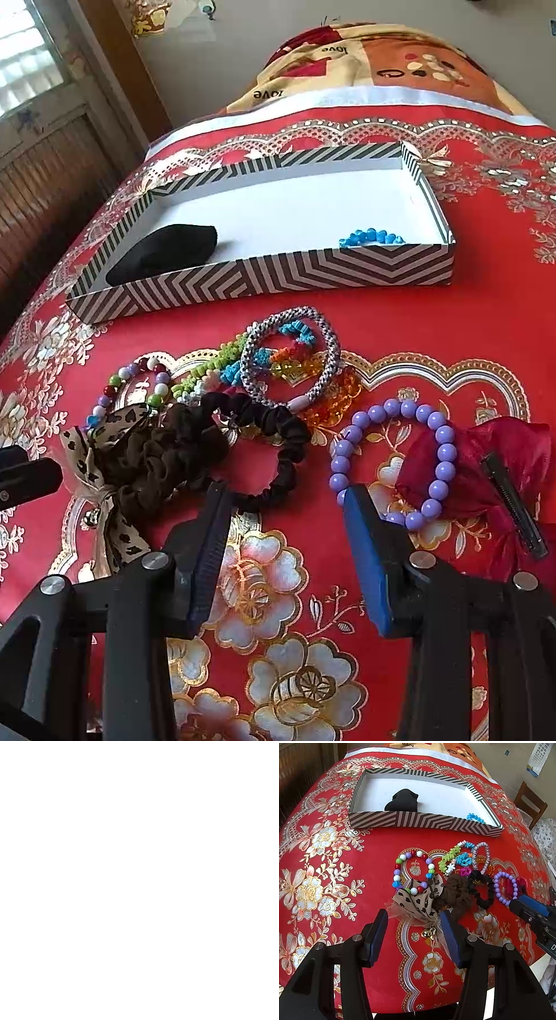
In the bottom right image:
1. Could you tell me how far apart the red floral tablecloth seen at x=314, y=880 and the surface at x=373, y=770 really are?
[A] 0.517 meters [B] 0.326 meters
[B]
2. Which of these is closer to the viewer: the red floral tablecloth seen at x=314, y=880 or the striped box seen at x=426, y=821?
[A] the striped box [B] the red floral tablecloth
[B]
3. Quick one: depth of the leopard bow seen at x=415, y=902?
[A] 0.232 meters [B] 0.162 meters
[B]
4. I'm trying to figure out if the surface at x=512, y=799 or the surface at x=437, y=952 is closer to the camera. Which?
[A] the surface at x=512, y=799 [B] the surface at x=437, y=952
[B]
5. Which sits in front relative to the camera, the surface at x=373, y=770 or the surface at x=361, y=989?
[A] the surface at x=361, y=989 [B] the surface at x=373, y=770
[A]
